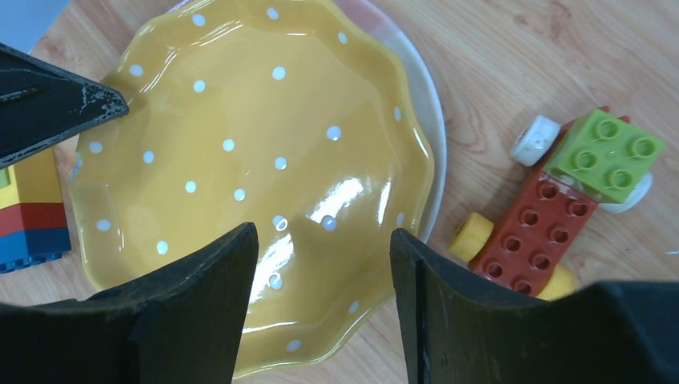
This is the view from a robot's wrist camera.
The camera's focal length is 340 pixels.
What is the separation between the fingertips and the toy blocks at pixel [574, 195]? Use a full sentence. The toy blocks at pixel [574, 195] sits 12.8 cm from the gripper's fingertips.
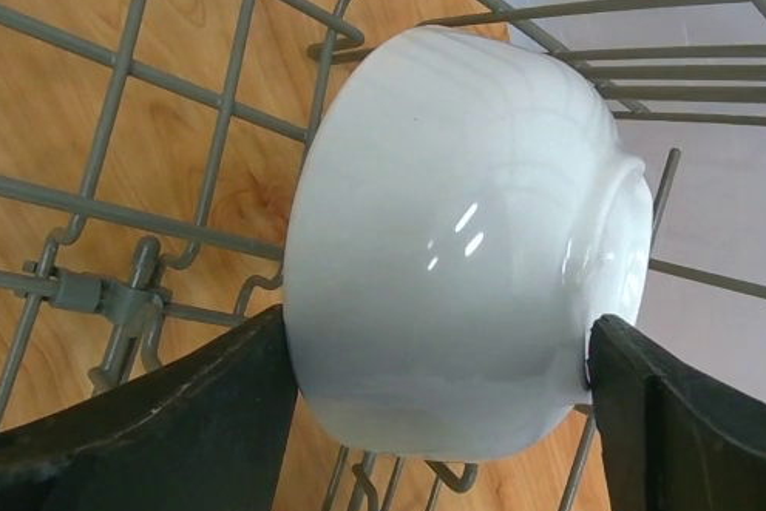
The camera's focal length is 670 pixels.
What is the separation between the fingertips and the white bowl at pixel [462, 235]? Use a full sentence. The white bowl at pixel [462, 235] sits 3.4 cm from the gripper's fingertips.
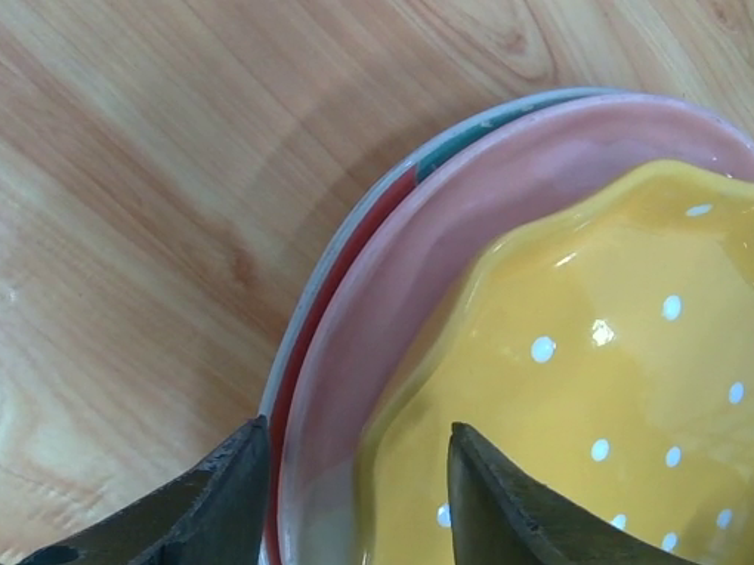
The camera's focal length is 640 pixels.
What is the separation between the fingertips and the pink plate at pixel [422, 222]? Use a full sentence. The pink plate at pixel [422, 222] sits 5.1 cm from the gripper's fingertips.
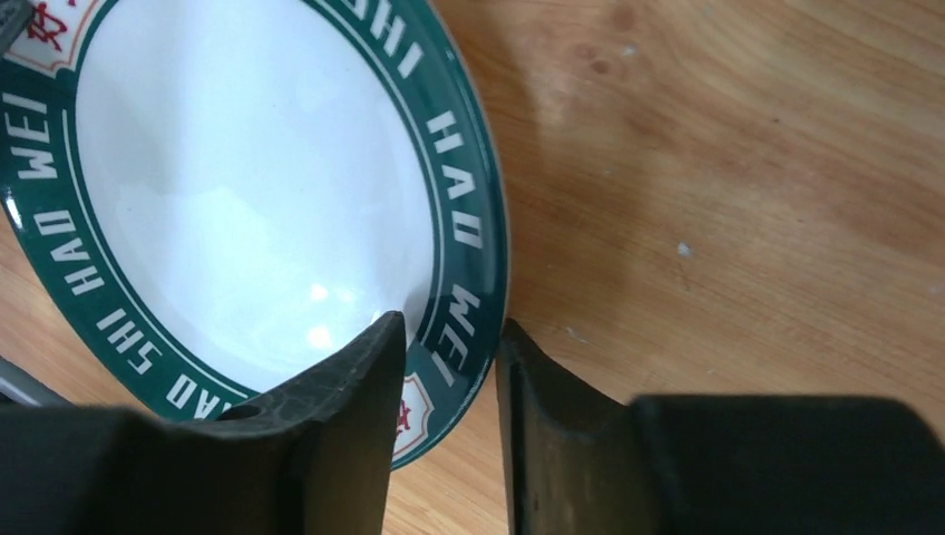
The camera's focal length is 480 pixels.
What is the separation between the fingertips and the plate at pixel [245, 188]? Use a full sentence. The plate at pixel [245, 188] sits 8.4 cm from the gripper's fingertips.
